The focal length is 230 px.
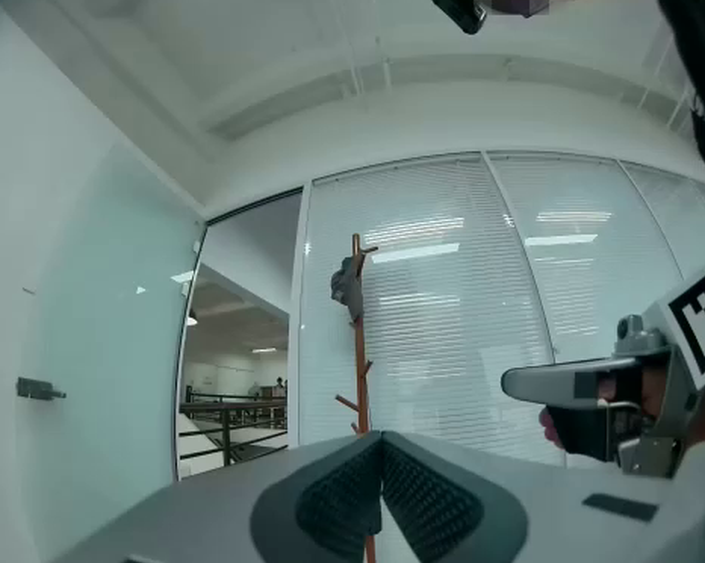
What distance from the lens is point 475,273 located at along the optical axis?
875 mm

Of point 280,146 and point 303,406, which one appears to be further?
point 280,146

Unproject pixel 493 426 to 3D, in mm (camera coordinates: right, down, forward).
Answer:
(497, 500, 612)

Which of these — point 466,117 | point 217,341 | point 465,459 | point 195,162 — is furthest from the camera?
point 217,341

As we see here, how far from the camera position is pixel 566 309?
26.67 inches

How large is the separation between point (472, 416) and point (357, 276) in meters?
0.658

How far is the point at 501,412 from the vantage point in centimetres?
62.4

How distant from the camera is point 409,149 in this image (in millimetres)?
1300

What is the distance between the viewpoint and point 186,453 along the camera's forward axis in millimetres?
1411

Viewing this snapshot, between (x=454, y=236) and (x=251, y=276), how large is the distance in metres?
2.087

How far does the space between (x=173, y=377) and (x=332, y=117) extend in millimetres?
2213

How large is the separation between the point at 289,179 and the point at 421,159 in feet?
2.782

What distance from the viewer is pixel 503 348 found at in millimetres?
718

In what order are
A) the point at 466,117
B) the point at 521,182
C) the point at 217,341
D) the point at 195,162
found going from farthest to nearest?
the point at 217,341 → the point at 195,162 → the point at 466,117 → the point at 521,182

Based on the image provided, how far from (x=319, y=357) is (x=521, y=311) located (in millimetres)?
848

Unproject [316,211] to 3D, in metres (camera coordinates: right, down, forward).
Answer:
(-0.204, -0.403, 1.305)

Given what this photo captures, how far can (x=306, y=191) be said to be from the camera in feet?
4.561

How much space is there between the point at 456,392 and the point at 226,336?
3.181m

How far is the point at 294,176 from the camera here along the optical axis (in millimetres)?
1502

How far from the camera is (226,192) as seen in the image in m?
1.708

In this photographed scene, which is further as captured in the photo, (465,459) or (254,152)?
(254,152)

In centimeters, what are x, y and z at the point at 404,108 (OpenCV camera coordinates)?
(35.6, -131.4, 151.8)

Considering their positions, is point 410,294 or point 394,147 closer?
point 410,294
